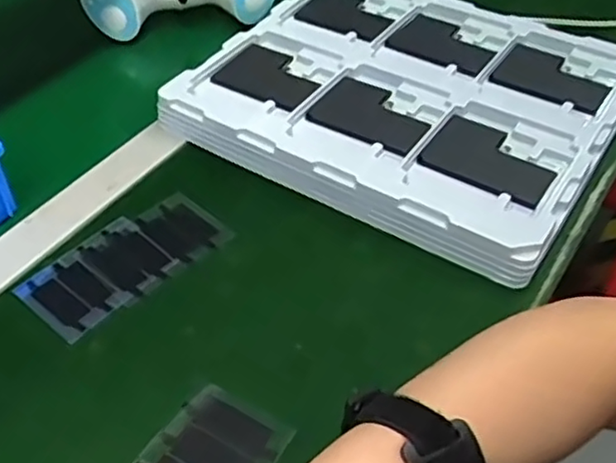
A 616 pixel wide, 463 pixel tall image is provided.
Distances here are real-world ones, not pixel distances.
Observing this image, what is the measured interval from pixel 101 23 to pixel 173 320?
379 mm

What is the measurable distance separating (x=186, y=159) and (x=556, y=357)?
13.04 inches

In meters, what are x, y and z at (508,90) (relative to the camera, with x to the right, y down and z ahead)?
(0.171, -0.120, 0.575)

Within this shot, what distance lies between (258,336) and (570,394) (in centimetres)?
17.9

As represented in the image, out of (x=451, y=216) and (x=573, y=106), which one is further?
(x=573, y=106)

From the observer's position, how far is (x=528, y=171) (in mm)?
495

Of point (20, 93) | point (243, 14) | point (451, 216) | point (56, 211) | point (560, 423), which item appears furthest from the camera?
point (20, 93)

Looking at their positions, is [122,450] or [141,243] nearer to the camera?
[122,450]

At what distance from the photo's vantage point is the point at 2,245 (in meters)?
0.476

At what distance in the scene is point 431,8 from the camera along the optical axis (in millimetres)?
676

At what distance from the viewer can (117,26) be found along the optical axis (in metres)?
0.658

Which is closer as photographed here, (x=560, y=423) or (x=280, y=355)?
(x=560, y=423)

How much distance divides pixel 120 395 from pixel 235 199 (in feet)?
0.615

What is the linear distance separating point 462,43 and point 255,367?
400 millimetres

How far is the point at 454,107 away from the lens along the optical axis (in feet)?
1.774

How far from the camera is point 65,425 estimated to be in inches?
14.53

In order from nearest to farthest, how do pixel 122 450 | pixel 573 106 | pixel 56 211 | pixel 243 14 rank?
pixel 122 450
pixel 56 211
pixel 573 106
pixel 243 14

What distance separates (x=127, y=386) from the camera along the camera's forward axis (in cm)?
38.7

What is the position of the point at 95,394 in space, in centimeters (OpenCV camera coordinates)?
(-12.6, 9.7, 38.4)

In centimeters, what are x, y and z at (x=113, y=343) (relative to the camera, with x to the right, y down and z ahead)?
(-12.2, 7.0, 40.6)

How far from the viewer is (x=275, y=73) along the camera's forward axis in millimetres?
589

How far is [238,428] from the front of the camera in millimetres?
368
